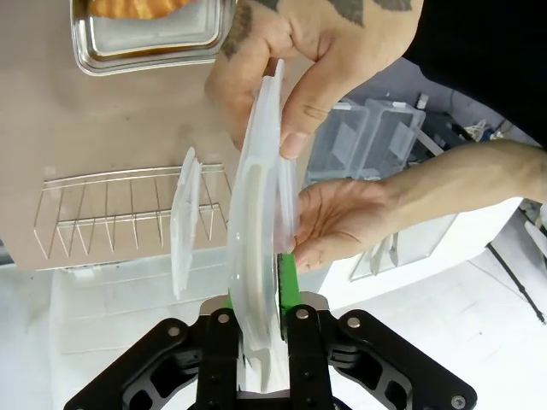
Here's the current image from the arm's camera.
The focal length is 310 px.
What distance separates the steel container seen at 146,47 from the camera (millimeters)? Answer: 332
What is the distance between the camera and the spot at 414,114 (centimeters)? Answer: 164.2
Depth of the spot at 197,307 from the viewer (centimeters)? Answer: 156.0
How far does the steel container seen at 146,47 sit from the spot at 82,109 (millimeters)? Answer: 122
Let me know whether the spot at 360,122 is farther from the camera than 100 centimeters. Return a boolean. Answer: true
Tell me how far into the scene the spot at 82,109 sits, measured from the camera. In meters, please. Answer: 0.351
